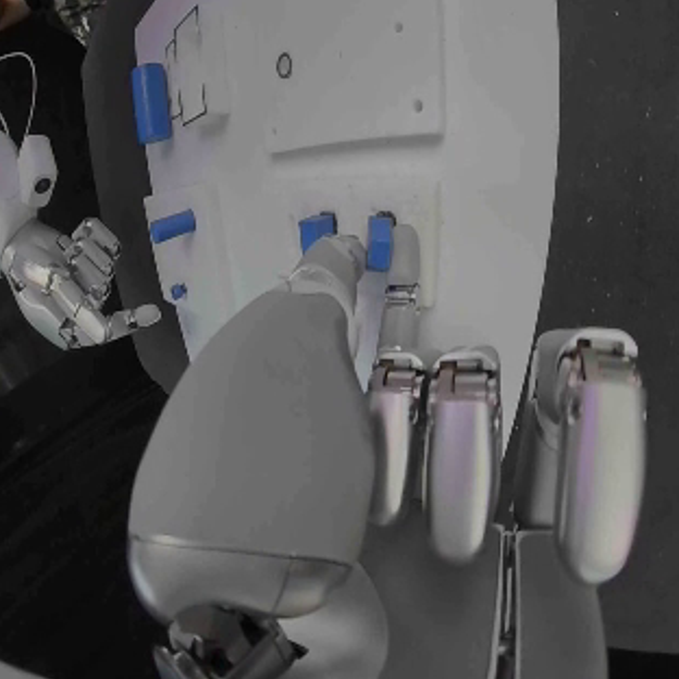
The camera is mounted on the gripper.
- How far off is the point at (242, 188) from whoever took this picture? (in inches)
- Close to 8 in.
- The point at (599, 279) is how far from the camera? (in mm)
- 103 mm, roughly.
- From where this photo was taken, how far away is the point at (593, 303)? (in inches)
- 4 in, roughly.
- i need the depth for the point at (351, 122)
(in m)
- I'd estimate 0.13 m.
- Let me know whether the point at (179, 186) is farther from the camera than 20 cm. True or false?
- True
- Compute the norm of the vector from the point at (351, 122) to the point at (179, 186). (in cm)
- Approximately 21 cm.
